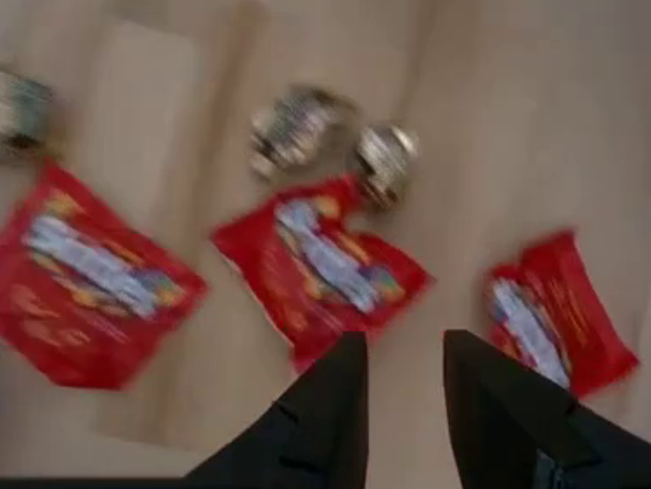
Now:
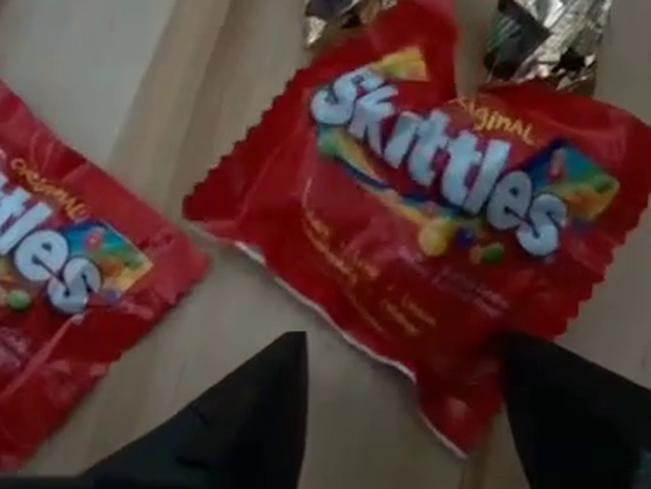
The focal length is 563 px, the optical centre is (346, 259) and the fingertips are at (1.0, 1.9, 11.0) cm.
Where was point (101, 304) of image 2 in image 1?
[159, 312]
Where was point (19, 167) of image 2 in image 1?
[109, 241]
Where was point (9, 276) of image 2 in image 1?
[114, 301]
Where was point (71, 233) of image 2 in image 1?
[141, 277]
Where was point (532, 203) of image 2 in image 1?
[362, 287]
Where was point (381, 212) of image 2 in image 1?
[295, 271]
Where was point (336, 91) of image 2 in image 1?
[288, 206]
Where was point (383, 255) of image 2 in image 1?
[291, 290]
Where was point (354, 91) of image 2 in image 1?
[296, 210]
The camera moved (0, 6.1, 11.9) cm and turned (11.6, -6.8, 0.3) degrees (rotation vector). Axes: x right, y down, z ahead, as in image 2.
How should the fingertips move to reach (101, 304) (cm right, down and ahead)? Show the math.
In image 1: (159, 312)
Lens distortion: small
With the camera's turn undone = (159, 312) rotated by (-11.6, 6.8, -0.3) degrees = (226, 428)
Disparity in x = 226 − 101 = 125 px
Pixels from centre = 226 − 346 = -120 px
Depth = (focal length × move right − pixels from centre × move ahead) / disparity = (563 × 0 − (-120) × 11.9) / 125 = (0 − (-1428)) / 125 = 1428 / 125 = 11.4 cm
Right of the camera = (x − centre x) × depth / focal length = (101 − 346) × 11.4 / 563 = -5.0 cm
Down from the camera = (y − centre y) × depth / focal length = (304 − 259) × 11.4 / 563 = 0.9 cm
Offset = (right, down, depth) − fingertips = (-5.0, 0.9, 11.4) − (1.0, 1.9, 11.0) = (-6.0, -1.0, 0.4) cm
Between the fingers? no
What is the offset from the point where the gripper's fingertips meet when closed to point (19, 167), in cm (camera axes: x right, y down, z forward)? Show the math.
In image 1: (109, 241)
Lens distortion: small
With the camera's turn undone = (109, 241) rotated by (-11.6, 6.8, -0.3) degrees = (182, 355)
Disparity in y = 355 − 167 = 188 px
Pixels from centre = 355 − 259 = 96 px
Depth = (focal length × move down − pixels from centre × move ahead) / disparity = (563 × 6.1 − 96 × 11.9) / 188 = (3434.3 − 1142.4) / 188 = 2291.9 / 188 = 12.2 cm
Right of the camera = (x − centre x) × depth / focal length = (19 − 346) × 12.2 / 563 = -7.1 cm
Down from the camera = (y − centre y) × depth / focal length = (167 − 259) × 12.2 / 563 = -2.0 cm
Offset = (right, down, depth) − fingertips = (-7.1, -2.0, 12.2) − (1.0, 1.9, 11.0) = (-8.1, -3.9, 1.2) cm
Between the fingers? no
